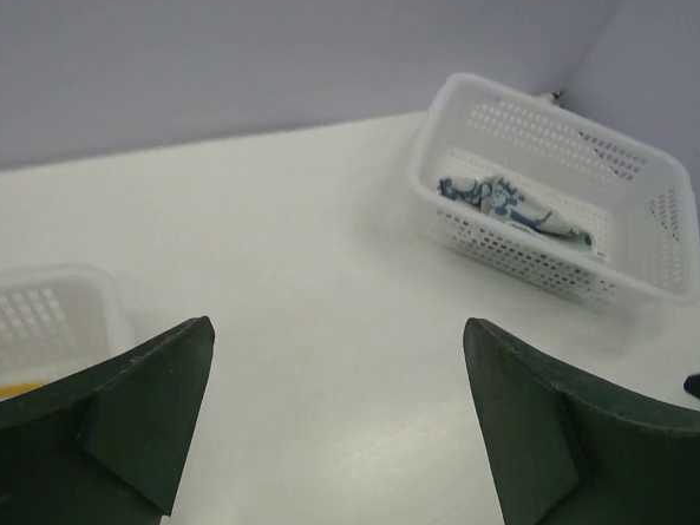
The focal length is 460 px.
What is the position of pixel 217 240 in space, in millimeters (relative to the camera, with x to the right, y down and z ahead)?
(-151, -25, 529)

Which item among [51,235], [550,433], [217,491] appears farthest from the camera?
[51,235]

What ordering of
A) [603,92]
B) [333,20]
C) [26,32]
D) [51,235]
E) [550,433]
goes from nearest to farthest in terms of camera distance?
[550,433], [26,32], [51,235], [333,20], [603,92]

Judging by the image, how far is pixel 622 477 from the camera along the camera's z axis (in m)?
0.060

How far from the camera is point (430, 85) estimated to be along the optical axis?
717mm

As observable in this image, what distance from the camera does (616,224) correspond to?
663mm

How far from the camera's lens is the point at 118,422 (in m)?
0.090

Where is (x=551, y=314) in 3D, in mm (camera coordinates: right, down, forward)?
(248, 64, 560)

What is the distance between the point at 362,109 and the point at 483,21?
8.08 inches

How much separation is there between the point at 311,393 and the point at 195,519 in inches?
5.69

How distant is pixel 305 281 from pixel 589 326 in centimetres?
35.3

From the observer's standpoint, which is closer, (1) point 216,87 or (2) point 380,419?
(2) point 380,419

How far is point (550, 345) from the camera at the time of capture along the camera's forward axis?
535mm

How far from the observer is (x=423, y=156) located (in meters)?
0.523

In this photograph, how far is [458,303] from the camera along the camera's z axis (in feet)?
1.780

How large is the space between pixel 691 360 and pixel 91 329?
67.5cm

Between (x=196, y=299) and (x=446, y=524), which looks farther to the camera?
(x=196, y=299)

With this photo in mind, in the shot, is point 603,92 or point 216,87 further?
point 603,92

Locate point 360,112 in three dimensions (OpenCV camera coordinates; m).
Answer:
(0.016, -0.226, 0.703)

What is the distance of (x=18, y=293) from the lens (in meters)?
0.357

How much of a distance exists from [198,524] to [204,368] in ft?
0.990

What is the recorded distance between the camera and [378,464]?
42.4 cm

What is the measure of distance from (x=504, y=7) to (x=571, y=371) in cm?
69.2
